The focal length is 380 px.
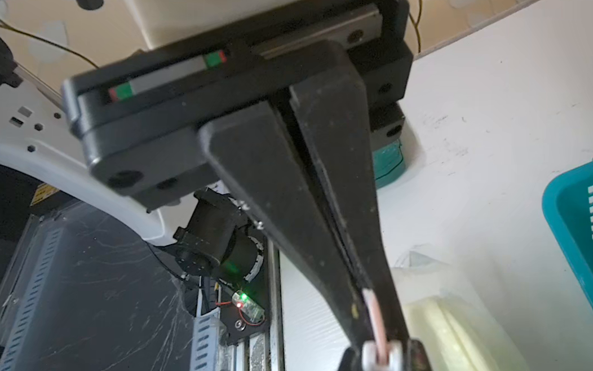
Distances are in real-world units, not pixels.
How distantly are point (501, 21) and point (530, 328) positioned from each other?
46.1 centimetres

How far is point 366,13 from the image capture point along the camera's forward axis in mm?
125

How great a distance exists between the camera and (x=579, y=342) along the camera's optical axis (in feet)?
1.08

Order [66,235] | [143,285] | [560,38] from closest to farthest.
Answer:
[560,38], [143,285], [66,235]

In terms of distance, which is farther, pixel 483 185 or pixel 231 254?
pixel 231 254

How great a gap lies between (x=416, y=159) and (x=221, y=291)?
1.047 ft

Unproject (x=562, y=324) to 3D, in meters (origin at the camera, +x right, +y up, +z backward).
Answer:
(0.265, -0.131, -0.343)

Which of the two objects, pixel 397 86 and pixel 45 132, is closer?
pixel 397 86

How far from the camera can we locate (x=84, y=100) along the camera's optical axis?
0.386ft

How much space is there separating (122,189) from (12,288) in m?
0.88

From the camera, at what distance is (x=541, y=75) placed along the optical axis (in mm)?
482

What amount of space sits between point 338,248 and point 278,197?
0.076ft

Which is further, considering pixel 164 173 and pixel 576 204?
pixel 576 204

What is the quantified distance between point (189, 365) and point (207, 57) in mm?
515

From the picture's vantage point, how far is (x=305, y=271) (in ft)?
0.39

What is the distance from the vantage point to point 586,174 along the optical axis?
11.99 inches

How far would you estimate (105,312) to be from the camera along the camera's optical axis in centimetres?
69.0

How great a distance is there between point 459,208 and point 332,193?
1.307ft

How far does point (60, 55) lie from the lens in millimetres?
708

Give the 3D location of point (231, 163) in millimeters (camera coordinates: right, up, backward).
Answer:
(-17, 6, -114)

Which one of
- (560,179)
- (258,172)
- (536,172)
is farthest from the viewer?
(536,172)

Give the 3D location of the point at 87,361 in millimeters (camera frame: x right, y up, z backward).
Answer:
(-295, -236, -656)

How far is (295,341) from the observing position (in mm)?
498
